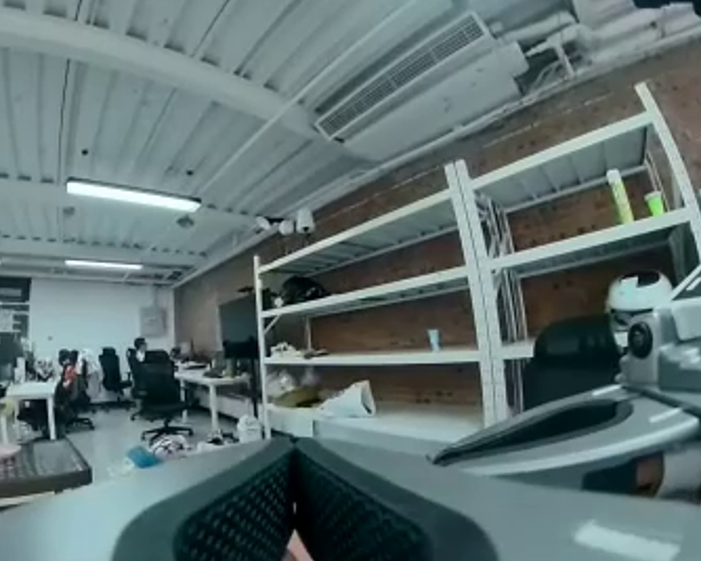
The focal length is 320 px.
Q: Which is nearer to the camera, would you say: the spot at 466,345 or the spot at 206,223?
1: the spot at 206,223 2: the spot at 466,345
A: 2
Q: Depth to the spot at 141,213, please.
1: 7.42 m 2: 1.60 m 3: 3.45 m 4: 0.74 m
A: 3
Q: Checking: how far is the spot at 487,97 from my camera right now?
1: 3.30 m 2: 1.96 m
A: 2
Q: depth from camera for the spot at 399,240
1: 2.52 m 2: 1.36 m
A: 1
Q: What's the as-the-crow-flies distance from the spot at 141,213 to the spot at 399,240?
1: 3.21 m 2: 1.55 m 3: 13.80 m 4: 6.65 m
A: 1
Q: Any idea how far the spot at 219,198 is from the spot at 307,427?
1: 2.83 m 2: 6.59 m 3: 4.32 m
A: 1
